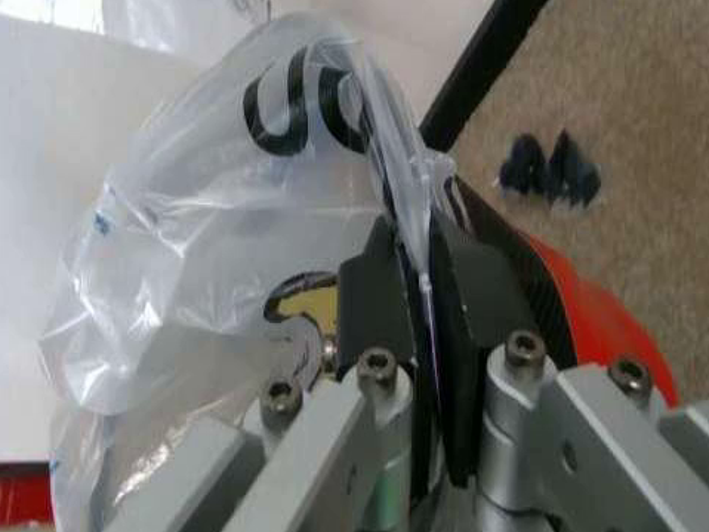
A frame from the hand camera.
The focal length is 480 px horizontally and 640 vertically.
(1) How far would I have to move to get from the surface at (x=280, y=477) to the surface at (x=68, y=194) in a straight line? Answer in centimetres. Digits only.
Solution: 51.9
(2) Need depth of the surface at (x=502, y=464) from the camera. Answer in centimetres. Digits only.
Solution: 9.2
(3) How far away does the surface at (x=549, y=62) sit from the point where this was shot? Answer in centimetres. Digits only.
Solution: 46.4
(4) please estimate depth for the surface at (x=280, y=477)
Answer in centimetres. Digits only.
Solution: 6.7
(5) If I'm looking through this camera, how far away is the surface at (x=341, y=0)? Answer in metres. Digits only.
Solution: 0.430
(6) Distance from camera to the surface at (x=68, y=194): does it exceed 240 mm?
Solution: yes
